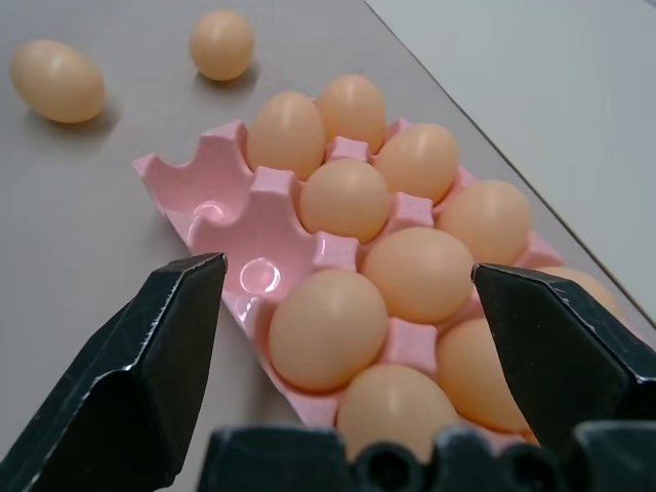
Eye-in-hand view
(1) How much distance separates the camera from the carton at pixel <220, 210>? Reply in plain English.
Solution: It's 19.1 cm away.
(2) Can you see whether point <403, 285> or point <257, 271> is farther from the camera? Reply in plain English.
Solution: That's point <257, 271>.
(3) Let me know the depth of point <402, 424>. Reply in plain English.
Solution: Point <402, 424> sits about 11.7 cm away.
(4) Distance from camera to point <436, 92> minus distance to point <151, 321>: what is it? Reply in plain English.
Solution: It's 23.7 cm farther away.
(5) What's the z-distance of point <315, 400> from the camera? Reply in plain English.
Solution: Its depth is about 12.9 cm.
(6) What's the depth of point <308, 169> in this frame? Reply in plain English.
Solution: It's roughly 19.3 cm from the lens.
